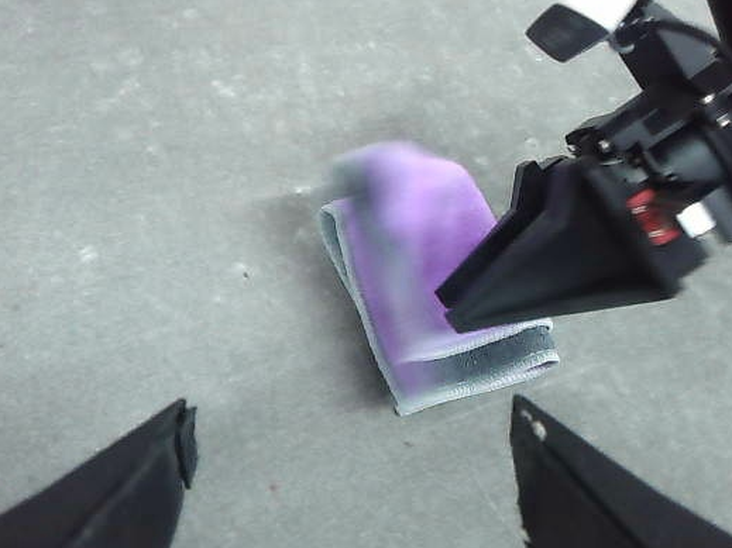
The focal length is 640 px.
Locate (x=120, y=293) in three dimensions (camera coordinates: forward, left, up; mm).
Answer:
(322, 124, -10)

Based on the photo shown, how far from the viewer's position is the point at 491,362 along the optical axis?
329 mm

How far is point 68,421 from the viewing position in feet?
0.935

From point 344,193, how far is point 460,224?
0.086 meters

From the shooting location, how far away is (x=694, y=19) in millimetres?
593

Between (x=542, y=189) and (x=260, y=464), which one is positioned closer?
(x=542, y=189)

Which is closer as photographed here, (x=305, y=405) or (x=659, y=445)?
(x=305, y=405)

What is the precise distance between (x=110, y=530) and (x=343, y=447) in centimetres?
22.6

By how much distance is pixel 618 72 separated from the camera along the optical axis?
0.522 meters

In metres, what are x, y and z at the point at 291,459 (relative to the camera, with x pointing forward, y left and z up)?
(0.300, 0.035, -0.087)

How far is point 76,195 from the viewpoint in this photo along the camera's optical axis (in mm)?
346

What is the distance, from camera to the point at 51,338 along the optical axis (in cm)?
30.2

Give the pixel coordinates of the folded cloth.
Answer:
(426, 282)

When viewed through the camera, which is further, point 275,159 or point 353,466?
point 275,159

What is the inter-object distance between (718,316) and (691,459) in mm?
105

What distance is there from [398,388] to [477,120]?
222 millimetres

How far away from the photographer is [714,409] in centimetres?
37.2

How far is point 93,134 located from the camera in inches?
14.56
